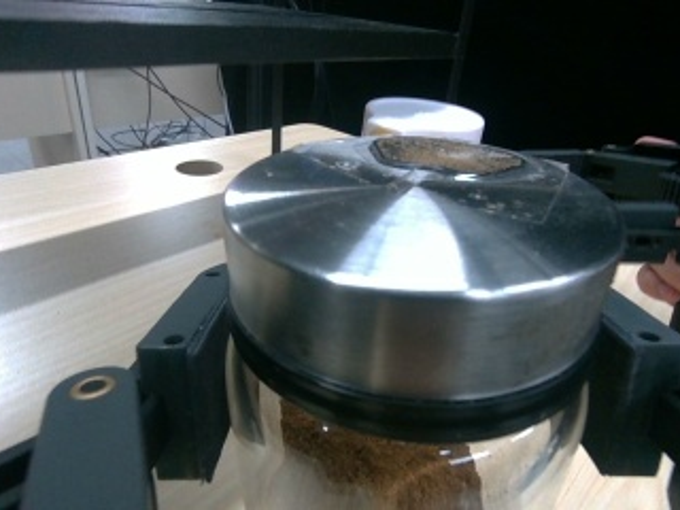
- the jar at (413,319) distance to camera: 5.2 centimeters
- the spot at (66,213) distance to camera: 41.2 centimeters
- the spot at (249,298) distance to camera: 6.3 centimeters
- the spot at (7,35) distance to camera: 19.9 centimeters
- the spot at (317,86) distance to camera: 149.7 centimeters
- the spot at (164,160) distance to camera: 55.5 centimeters
